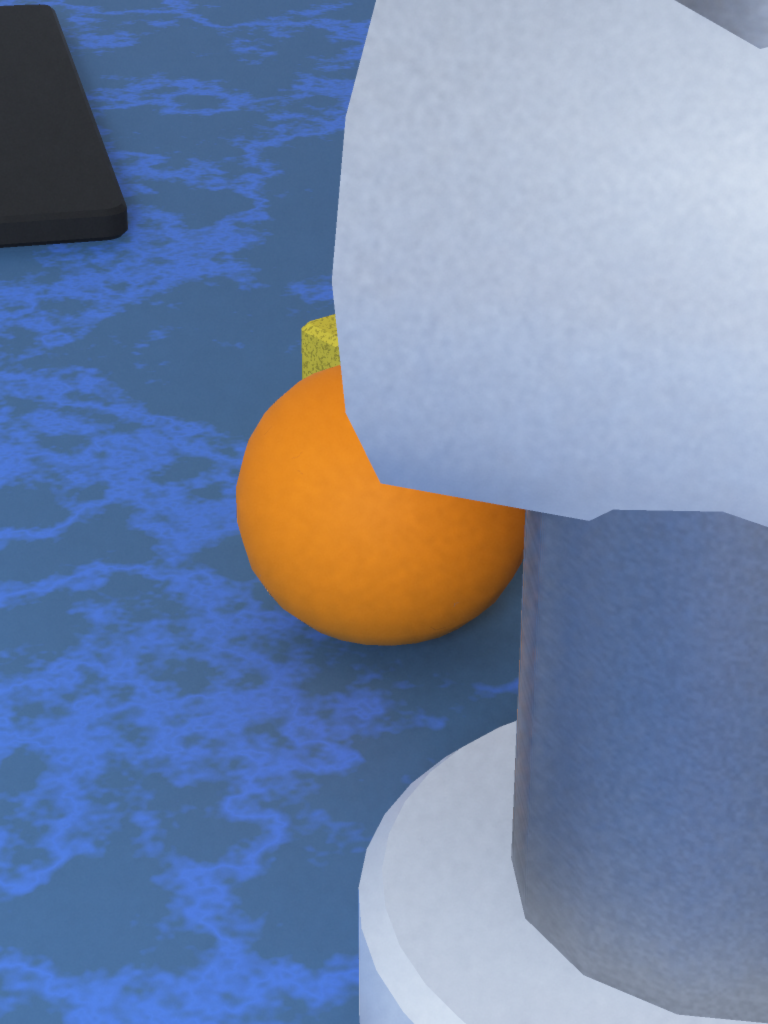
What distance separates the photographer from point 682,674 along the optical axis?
11.27 inches

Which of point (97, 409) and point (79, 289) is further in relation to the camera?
point (79, 289)

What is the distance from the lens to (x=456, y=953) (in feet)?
1.065

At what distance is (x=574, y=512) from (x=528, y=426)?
0.074 ft

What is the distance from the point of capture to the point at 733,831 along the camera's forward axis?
11.61 inches

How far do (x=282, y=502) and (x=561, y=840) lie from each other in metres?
0.152

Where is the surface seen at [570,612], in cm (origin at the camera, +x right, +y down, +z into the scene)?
(2.8, 1.5, 29.8)

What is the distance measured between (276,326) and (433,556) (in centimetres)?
23.5

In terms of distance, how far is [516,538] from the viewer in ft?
1.509

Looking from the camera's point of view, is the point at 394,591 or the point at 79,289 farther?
the point at 79,289

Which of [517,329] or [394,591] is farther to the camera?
[394,591]

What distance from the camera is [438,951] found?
12.79 inches

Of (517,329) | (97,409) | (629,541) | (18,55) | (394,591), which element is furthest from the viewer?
(18,55)

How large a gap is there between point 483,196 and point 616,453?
3.9 centimetres

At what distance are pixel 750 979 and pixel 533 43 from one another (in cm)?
14.6

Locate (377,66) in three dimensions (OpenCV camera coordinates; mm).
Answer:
(-1, -58, 262)

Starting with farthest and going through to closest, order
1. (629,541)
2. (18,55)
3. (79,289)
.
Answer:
(18,55) → (79,289) → (629,541)

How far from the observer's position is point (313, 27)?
103.6cm

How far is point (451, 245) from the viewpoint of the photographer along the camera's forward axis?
0.852 ft

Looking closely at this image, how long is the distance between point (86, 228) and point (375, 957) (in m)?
0.454

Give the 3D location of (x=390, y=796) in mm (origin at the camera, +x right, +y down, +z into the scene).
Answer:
(1, 60, 424)

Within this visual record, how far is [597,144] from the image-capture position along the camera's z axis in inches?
9.85

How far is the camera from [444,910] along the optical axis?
334 mm
